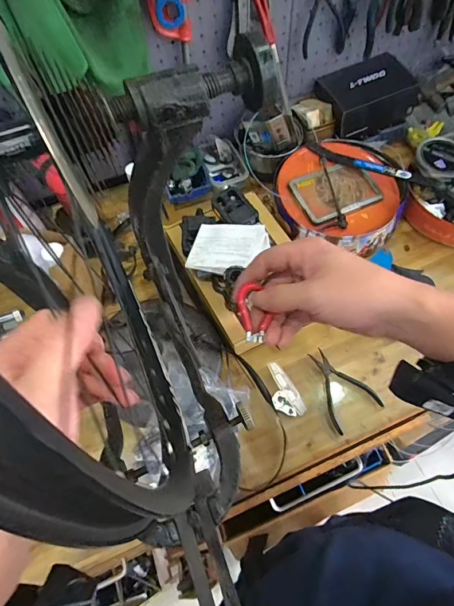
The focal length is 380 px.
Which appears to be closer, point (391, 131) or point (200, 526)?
point (200, 526)

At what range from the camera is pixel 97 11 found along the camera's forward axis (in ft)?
2.106

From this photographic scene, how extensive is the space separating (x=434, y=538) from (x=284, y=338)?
286mm

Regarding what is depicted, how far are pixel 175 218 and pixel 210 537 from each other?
2.477 feet

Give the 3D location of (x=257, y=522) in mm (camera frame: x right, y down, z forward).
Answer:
(96, 675, 1152)

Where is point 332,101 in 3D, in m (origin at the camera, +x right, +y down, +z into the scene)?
(0.266, -0.502, 0.939)

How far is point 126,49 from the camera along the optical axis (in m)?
0.668

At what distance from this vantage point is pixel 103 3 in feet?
2.083

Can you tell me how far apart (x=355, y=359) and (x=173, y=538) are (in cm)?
53.6

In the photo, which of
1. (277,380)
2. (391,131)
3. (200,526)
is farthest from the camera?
(391,131)

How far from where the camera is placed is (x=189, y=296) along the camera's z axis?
2.676 ft

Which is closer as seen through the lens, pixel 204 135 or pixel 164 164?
pixel 164 164

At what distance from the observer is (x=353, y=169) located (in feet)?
2.815

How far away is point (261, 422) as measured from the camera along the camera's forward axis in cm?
67.9

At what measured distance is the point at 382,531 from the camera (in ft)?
1.243

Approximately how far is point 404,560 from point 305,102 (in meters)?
0.959

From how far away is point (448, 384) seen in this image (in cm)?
29.9

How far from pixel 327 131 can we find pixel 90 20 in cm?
55.0

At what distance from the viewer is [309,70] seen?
91.8 centimetres

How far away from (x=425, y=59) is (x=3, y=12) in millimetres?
945

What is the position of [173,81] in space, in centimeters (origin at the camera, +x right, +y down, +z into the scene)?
(-4.0, -17.1, 30.2)

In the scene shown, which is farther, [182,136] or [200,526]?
[182,136]

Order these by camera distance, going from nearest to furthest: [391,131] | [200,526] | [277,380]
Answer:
1. [200,526]
2. [277,380]
3. [391,131]
